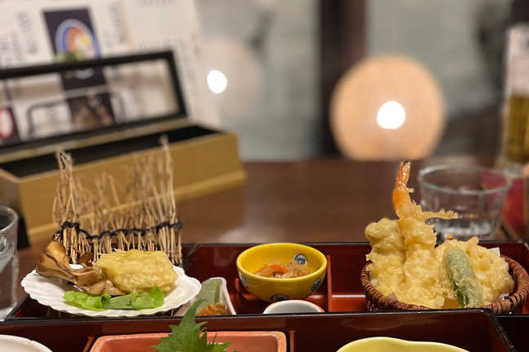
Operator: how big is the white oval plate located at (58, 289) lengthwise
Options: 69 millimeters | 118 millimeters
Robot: 118 millimeters
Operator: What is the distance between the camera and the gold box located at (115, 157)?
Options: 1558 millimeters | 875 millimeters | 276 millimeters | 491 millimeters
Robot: 875 millimeters
